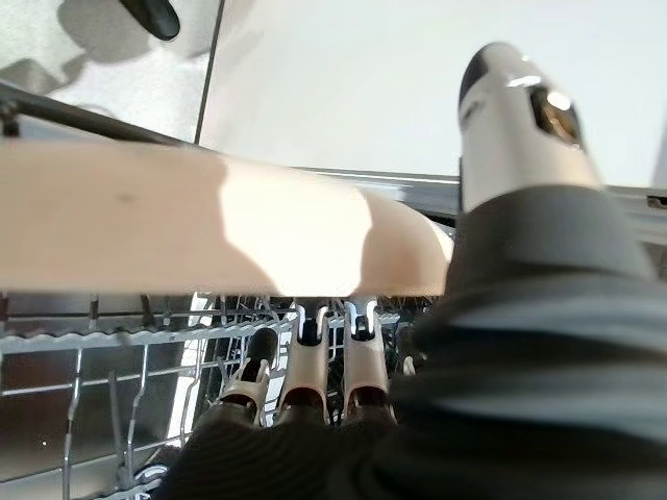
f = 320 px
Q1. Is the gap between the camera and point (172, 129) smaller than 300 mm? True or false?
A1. False.

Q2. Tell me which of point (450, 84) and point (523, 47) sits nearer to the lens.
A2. Point (523, 47).

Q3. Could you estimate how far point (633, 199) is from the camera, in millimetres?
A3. About 149 mm.

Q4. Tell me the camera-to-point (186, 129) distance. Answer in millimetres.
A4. About 539 mm.

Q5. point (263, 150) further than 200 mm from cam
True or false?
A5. True.

